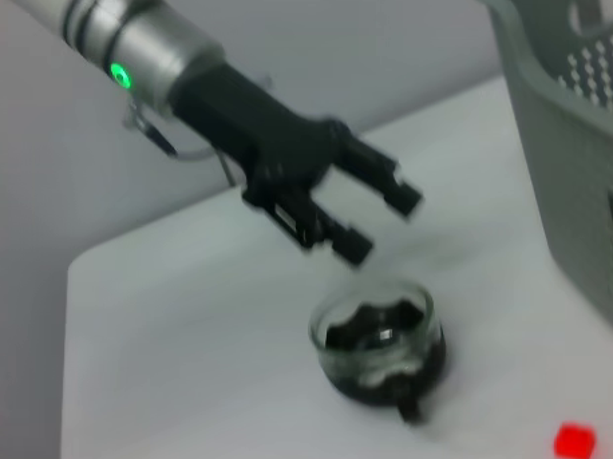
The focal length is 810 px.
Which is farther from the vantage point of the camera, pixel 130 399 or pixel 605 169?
pixel 130 399

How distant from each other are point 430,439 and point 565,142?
17.4 centimetres

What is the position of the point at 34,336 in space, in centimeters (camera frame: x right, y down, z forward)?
(-28.6, 11.2, 84.7)

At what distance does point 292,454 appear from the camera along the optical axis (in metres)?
0.475

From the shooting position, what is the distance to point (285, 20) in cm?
76.3

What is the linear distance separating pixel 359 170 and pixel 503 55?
0.108m

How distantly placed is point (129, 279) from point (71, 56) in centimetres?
20.6

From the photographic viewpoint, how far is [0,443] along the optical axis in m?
0.903

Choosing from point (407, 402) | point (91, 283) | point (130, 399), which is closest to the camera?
point (407, 402)

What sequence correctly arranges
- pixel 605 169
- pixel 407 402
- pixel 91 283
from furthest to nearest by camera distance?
pixel 91 283 > pixel 407 402 > pixel 605 169

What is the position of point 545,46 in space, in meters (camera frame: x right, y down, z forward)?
(0.145, -0.112, 0.502)

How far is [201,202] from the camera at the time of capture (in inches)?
31.47

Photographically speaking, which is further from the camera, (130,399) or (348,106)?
(348,106)

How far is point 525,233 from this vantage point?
22.79 inches

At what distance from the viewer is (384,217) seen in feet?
2.165

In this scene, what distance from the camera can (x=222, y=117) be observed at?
46.5cm

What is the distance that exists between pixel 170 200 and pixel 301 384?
345mm

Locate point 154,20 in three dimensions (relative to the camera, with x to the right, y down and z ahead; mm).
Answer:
(-89, -123, 473)

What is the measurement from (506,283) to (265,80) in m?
0.348

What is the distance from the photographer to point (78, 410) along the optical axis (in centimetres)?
58.2

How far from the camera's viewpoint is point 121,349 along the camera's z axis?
627 mm

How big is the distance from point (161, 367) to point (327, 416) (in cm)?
15.5

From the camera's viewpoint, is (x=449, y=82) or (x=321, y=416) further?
(x=449, y=82)
